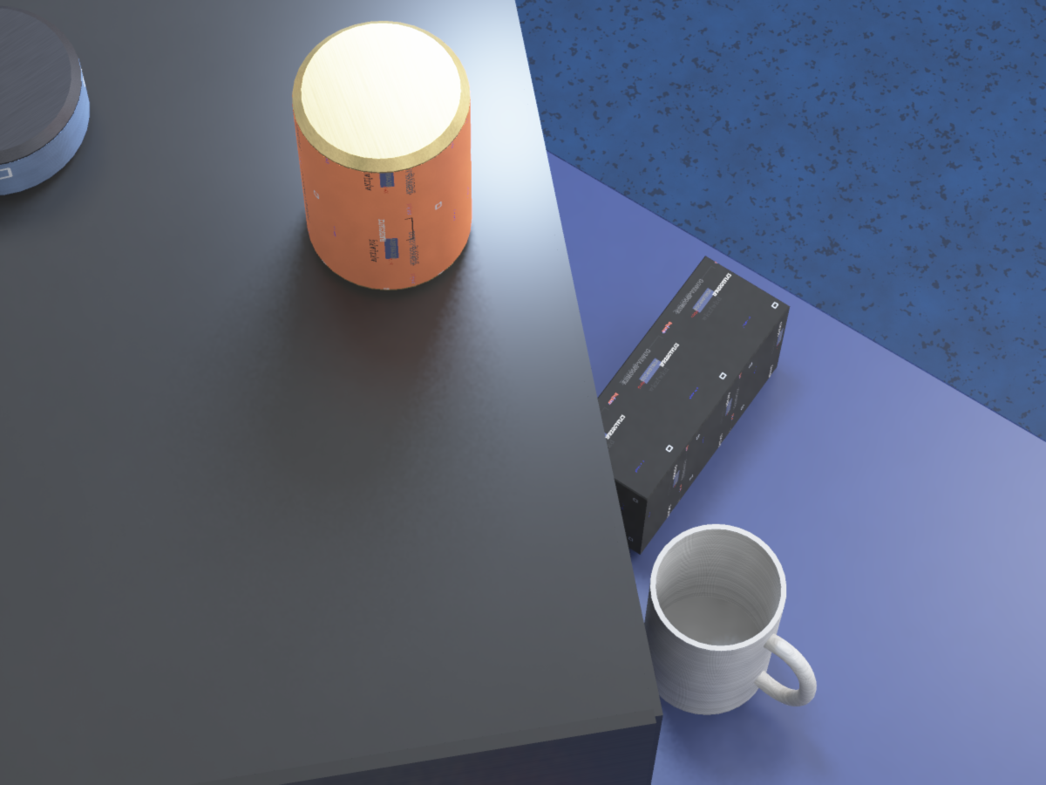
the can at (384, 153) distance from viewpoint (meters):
1.09
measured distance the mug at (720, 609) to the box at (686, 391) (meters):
0.14
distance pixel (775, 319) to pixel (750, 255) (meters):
0.91
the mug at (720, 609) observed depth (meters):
1.66
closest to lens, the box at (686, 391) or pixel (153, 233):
pixel (153, 233)
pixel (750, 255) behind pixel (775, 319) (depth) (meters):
0.91
